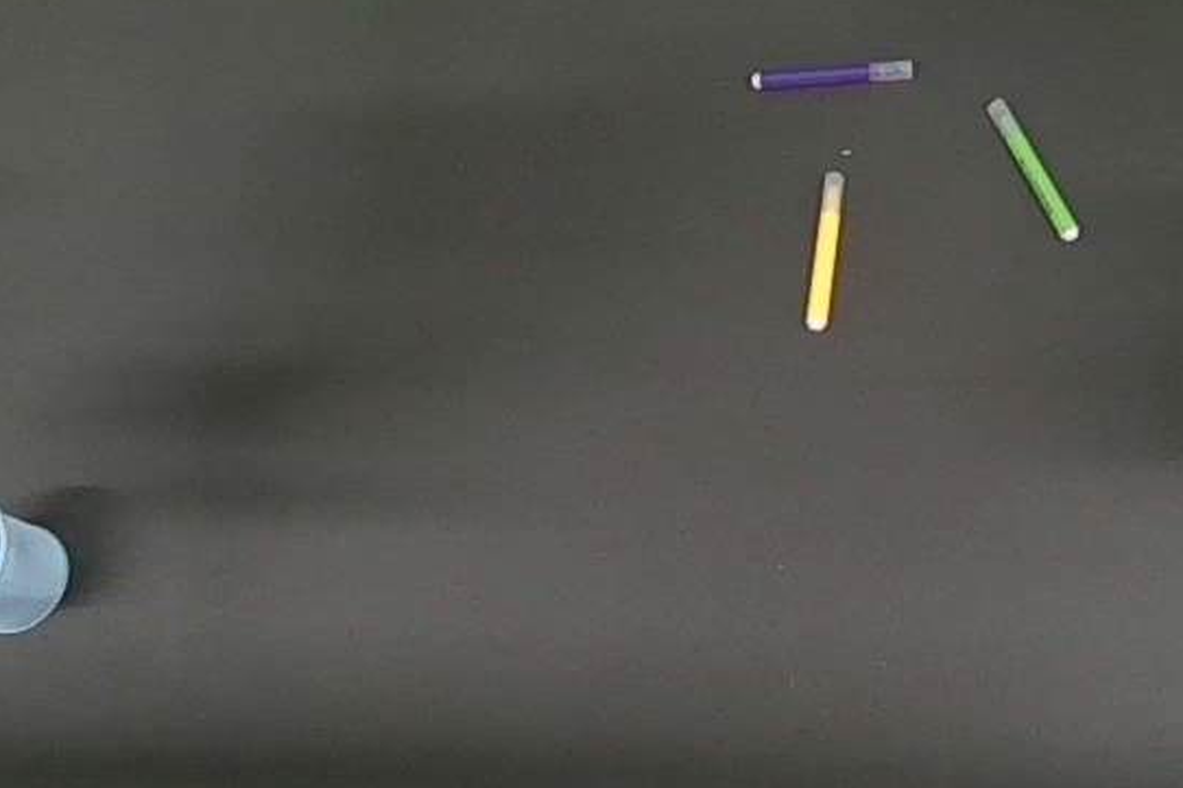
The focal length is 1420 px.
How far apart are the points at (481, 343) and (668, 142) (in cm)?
22.5
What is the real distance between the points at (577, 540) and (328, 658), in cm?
19.7
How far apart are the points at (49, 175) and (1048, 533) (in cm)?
85.4
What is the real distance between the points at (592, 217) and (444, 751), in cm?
42.2
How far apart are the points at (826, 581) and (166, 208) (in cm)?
61.4
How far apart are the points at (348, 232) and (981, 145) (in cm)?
51.7
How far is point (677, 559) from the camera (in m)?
1.050
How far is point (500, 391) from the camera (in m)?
1.101
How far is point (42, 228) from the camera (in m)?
1.166
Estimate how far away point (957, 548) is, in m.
1.041
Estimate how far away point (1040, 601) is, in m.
1.026
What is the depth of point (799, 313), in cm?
110.8
